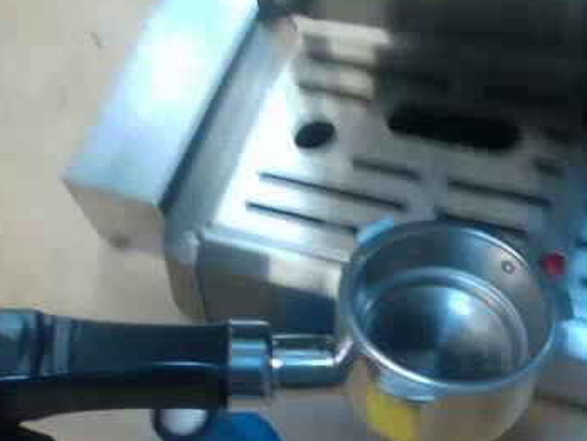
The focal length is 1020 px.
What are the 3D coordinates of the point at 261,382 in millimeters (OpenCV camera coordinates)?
(-9, 48, 301)

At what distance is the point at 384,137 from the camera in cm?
43.0

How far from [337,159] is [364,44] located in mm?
61

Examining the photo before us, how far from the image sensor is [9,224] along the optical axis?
0.52 meters

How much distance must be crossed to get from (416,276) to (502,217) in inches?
2.87

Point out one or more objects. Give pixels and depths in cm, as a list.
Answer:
- espresso machine (253, 120): 45.2 cm

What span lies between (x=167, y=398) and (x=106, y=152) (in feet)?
0.61

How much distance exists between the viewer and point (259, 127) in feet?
1.47

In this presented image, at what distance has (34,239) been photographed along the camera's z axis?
1.675 ft

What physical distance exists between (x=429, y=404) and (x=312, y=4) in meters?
0.23

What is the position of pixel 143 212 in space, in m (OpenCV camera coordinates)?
(-0.066, -0.003, 0.458)

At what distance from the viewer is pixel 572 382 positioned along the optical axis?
38.5 cm

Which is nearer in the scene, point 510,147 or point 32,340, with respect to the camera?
point 32,340

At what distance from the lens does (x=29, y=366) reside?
0.976ft

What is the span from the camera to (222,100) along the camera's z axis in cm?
46.4

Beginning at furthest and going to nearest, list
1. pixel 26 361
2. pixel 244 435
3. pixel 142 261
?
pixel 142 261, pixel 244 435, pixel 26 361

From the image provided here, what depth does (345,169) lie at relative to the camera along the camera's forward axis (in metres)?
0.43

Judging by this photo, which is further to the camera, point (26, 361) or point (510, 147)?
point (510, 147)
